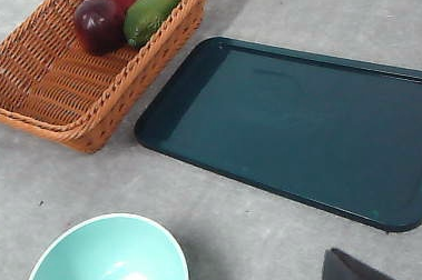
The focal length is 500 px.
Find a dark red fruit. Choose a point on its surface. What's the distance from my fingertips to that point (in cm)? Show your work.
Where the fingertips would meet: pixel (142, 265), depth ≈ 12.3 cm
Dark red fruit: pixel (98, 23), depth ≈ 55.2 cm
Forward = object depth − fingertip depth = 55.2 − 12.3 = 42.9 cm
Right of the fingertips ≈ -4.5 cm
Down from the fingertips ≈ -16.4 cm
Distance = √(forward² + right² + down²) = √(42.9² + (-4.5)² + (-16.4)²) = 46.1 cm
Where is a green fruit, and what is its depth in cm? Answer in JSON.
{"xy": [152, 13], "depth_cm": 53.4}
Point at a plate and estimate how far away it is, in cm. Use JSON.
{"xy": [307, 130], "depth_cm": 44.3}
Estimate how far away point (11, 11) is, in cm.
74.4
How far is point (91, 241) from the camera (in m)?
0.39
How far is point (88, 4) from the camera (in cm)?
56.2
